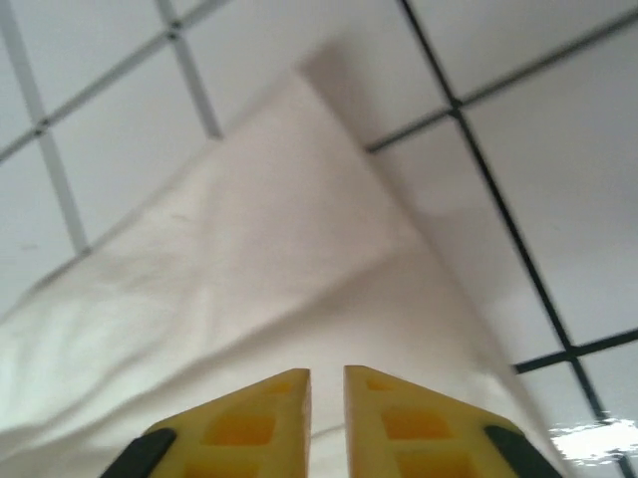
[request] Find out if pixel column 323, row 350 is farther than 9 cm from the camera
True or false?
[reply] true
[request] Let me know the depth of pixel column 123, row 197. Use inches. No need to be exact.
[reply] 8 in
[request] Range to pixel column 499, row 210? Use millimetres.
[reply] 146 mm
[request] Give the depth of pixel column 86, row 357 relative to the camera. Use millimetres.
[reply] 212 mm
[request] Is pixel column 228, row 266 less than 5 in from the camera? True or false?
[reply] false
